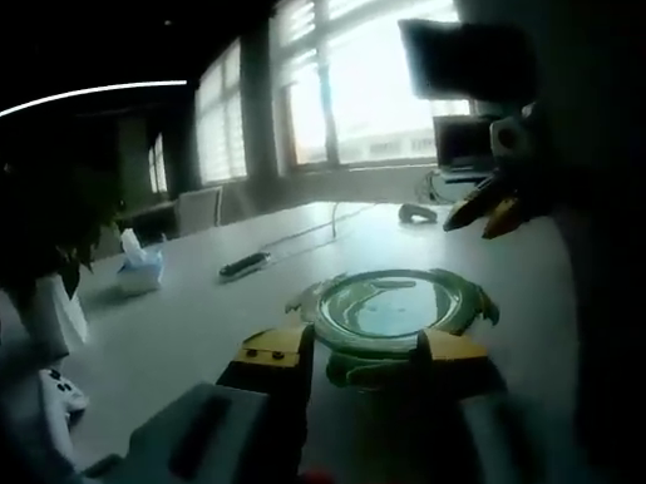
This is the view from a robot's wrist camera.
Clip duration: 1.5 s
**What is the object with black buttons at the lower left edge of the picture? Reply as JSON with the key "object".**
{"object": "game controller"}

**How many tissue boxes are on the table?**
One

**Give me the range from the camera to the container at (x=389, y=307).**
Approximately 23.6 cm.

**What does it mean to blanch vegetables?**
Boil them briefly, then cool them in ice water

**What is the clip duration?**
1.5 s

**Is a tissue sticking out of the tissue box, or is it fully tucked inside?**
Sticking out

